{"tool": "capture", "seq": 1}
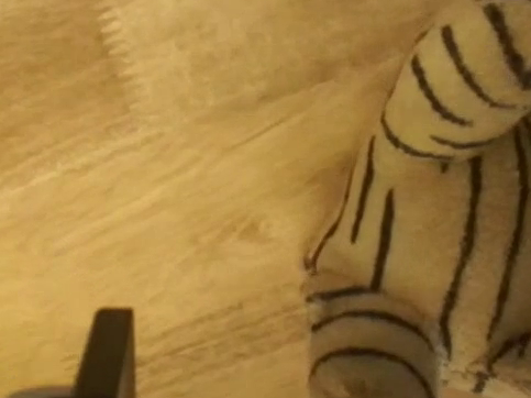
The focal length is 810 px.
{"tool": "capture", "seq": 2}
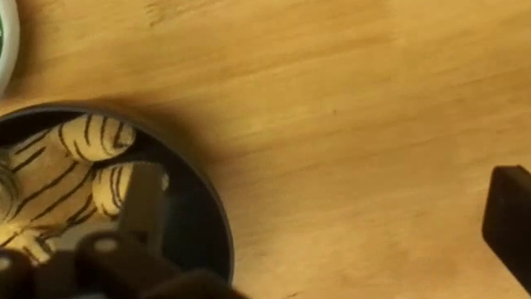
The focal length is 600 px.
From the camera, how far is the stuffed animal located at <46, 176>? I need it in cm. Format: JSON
{"value_cm": 31.9}
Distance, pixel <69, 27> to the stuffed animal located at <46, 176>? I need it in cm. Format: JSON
{"value_cm": 8.8}
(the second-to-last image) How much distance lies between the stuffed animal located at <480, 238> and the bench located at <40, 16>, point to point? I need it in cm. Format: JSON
{"value_cm": 13.1}
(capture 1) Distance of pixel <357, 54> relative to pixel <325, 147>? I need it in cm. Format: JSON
{"value_cm": 2.7}
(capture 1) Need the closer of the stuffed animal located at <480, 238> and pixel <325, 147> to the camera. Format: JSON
{"value": "stuffed animal located at <480, 238>"}
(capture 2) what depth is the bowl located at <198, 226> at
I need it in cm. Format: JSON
{"value_cm": 36.7}
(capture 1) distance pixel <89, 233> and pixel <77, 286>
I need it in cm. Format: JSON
{"value_cm": 1.7}
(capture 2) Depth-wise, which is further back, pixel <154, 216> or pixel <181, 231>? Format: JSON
{"value": "pixel <181, 231>"}
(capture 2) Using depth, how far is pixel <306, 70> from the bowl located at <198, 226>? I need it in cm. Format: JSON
{"value_cm": 11.4}
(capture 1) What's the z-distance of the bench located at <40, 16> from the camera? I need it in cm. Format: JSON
{"value_cm": 22.3}
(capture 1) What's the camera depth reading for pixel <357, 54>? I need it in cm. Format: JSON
{"value_cm": 22.6}
